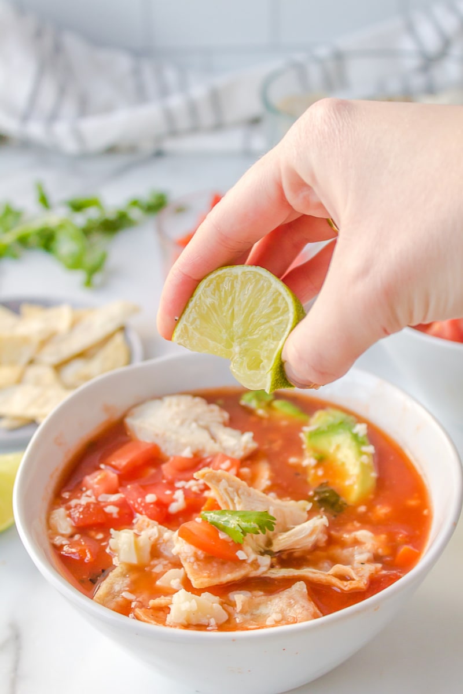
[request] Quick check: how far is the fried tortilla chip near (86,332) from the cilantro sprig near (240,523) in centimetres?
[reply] 20.2 centimetres.
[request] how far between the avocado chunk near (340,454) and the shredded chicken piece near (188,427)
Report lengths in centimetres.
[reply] 6.1 centimetres.
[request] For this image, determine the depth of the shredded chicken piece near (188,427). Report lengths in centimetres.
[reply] 46.2 centimetres.
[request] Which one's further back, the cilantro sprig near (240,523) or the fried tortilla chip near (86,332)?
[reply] The fried tortilla chip.
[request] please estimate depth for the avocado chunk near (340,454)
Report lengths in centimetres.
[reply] 44.8 centimetres.
